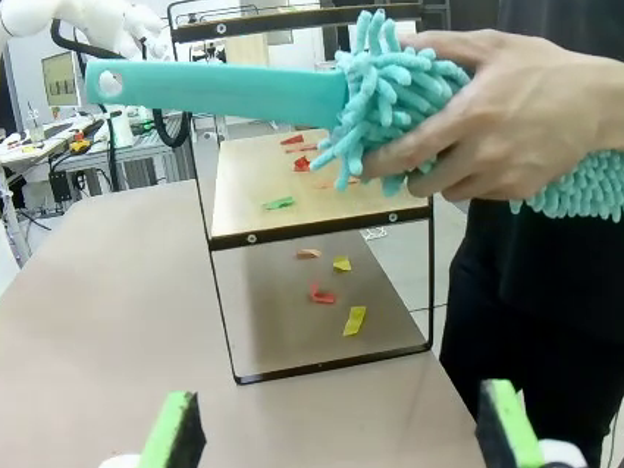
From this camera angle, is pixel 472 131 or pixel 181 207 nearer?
pixel 472 131

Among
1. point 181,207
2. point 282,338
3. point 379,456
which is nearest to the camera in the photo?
point 379,456

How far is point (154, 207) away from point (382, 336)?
2.329ft

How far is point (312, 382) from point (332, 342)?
0.217ft

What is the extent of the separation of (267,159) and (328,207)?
226 mm

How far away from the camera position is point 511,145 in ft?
0.825

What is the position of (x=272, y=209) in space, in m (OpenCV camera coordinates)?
(-0.039, -0.024, 0.521)

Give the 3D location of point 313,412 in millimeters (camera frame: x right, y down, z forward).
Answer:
(2, 165, 475)

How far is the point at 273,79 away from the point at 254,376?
0.350 m

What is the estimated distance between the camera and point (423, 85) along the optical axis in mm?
259

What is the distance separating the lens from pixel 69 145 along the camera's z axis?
2.650 m

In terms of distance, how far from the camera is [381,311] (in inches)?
24.41

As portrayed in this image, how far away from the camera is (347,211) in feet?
1.598

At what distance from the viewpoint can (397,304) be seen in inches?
24.73

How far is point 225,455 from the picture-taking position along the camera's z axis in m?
0.437

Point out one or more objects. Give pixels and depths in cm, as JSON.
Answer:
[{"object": "shelf", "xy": [289, 188], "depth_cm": 57.6}]

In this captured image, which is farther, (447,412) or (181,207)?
(181,207)

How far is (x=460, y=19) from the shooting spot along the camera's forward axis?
5.518 m
